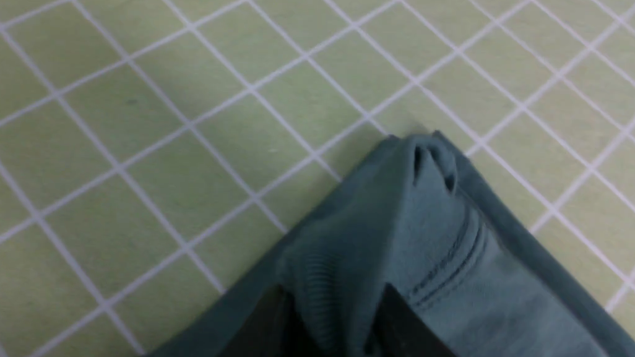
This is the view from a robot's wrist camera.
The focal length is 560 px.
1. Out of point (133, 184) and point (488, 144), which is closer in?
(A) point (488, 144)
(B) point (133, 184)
B
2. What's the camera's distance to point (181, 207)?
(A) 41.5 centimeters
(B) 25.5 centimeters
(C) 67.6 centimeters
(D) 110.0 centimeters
B
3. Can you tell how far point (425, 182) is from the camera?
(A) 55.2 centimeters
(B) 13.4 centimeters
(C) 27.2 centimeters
C
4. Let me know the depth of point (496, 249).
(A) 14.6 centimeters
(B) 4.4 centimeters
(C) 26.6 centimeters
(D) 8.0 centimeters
C
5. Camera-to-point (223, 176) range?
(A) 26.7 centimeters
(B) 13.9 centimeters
A
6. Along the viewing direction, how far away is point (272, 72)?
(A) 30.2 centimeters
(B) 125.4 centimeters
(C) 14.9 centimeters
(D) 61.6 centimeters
A
